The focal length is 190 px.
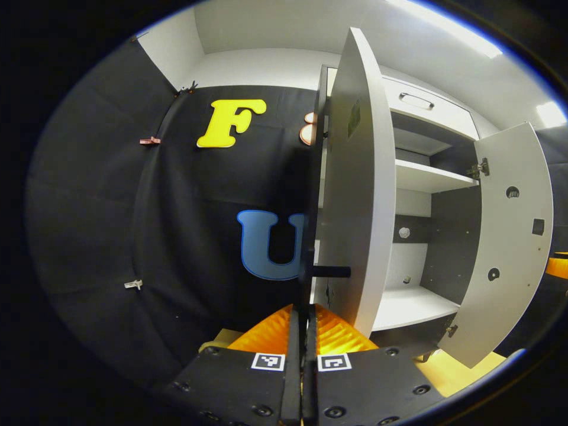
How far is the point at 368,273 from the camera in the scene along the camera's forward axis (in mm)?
100

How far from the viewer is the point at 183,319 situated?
0.715 meters

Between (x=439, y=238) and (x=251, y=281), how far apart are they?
779mm

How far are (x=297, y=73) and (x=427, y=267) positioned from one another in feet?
4.149

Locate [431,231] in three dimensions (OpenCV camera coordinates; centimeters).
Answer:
(59.4, 8.2, 59.4)

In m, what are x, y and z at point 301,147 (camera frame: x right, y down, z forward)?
(0.068, -0.311, 0.748)

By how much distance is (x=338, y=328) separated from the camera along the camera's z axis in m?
0.093

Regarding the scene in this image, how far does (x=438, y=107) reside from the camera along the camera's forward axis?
0.330 meters

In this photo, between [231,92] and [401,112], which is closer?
[401,112]

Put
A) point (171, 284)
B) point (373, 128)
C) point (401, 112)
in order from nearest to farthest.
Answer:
point (373, 128) → point (401, 112) → point (171, 284)

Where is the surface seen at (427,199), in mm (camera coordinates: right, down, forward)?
(586, -66, 615)

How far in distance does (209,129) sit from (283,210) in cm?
53.8

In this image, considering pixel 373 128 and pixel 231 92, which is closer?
pixel 373 128

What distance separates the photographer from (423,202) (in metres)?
0.616

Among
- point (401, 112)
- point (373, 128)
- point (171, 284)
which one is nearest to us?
point (373, 128)

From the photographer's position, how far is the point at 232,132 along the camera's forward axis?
2.447 ft

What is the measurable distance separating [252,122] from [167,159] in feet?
1.428

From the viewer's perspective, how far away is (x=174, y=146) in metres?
0.729

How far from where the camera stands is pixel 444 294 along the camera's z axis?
1.394 feet

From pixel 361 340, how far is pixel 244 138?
32.72 inches

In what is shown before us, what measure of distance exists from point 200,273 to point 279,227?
16.37 inches

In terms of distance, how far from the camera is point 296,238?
0.730m
